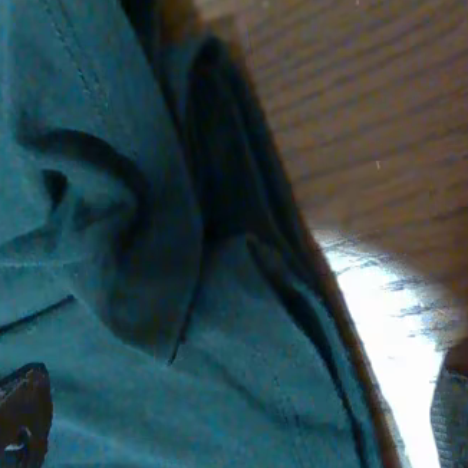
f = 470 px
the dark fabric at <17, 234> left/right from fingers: left: 0.061 m
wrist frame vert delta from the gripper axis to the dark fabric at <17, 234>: up: 0.019 m
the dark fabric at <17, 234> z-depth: 0.126 m
